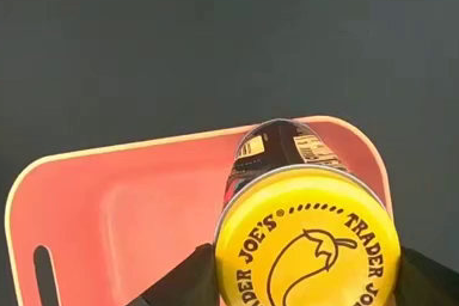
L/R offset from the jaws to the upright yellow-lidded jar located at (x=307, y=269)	2 millimeters left.
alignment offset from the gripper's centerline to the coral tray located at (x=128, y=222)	117 millimeters left, 60 millimeters down.
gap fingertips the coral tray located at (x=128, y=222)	209 millimeters.
